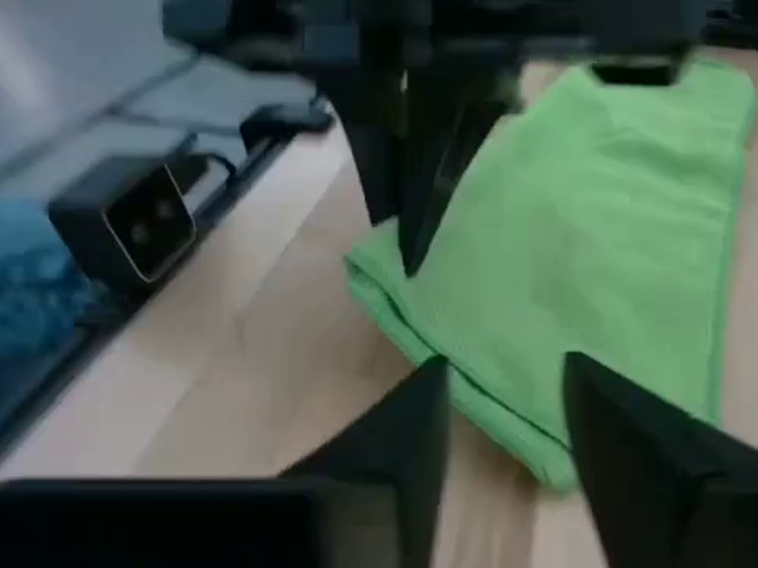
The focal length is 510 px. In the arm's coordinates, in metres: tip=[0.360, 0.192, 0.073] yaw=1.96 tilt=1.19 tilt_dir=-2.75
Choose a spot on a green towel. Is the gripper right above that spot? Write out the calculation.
Green towel: pixel (577, 265)
Where the gripper would land: (489, 532)
Gap right in the image ≈ 0.049 m
Gap up in the image ≈ 0.124 m
Image right, in the arm's axes = (cos(yaw), sin(yaw)) = (cos(1.96), sin(1.96)) = (-0.379, 0.925)
Image up, in the arm's axes = (-sin(yaw), cos(yaw)) = (-0.925, -0.379)
Move = gap right · image right + gap up · image up = 0.049 · (-0.379, 0.925) + 0.124 · (-0.925, -0.379) = (-0.133, -0.002) m
New position = tip + move = (0.360, 0.192) + (-0.133, -0.002) = (0.227, 0.190) m
Length of the move = √((-0.133)² + (-0.002)²) = 0.133 m
Lined up (within 0.02 m)? 0.133 ≥ 0.02, so no
